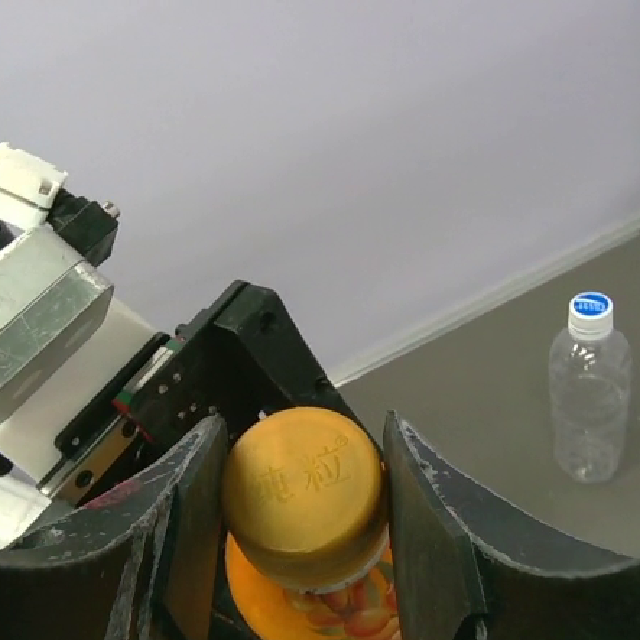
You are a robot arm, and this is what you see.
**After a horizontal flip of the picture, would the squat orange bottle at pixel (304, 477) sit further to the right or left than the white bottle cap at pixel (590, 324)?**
right

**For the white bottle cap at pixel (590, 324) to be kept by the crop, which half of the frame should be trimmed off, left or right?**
left

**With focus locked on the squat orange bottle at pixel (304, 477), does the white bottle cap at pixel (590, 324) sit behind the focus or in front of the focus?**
behind the focus

